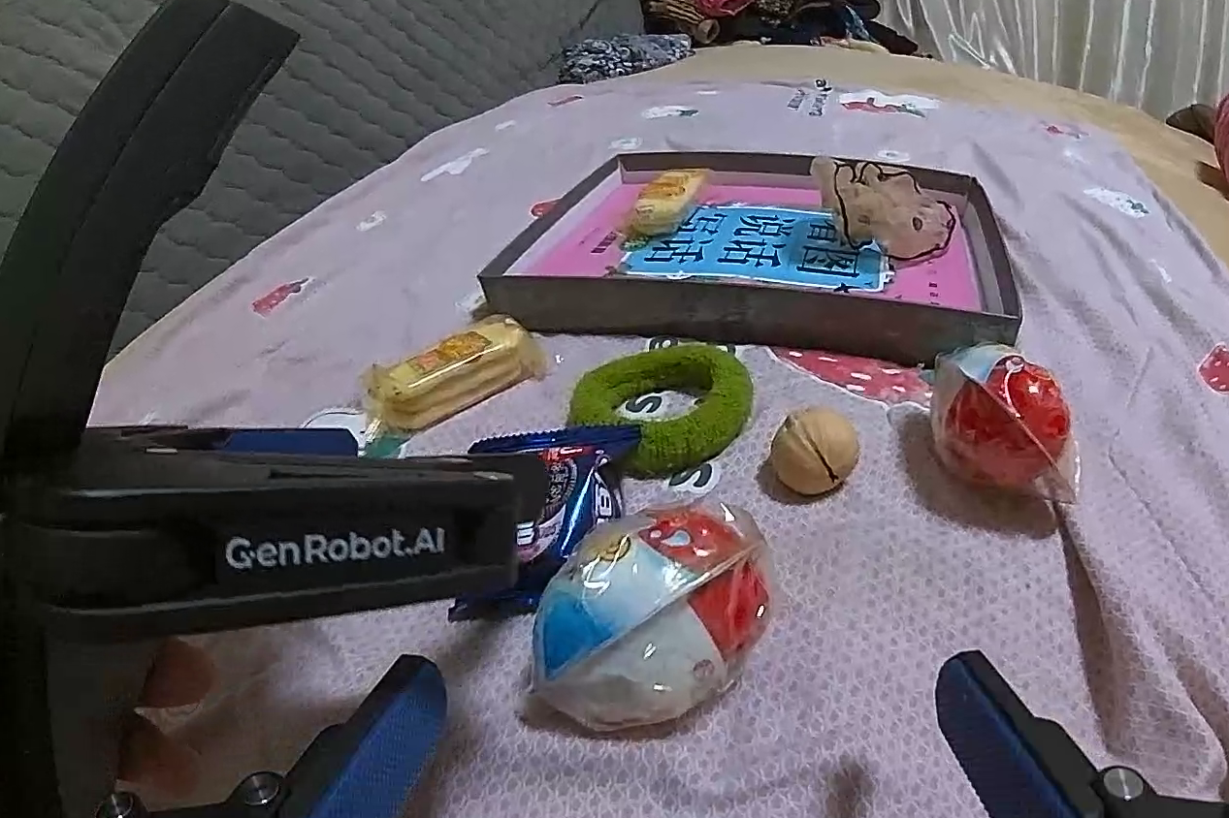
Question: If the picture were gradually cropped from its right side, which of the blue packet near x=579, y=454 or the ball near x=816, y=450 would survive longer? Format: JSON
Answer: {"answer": "the blue packet"}

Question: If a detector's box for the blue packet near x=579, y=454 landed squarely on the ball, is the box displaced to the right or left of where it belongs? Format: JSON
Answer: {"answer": "right"}

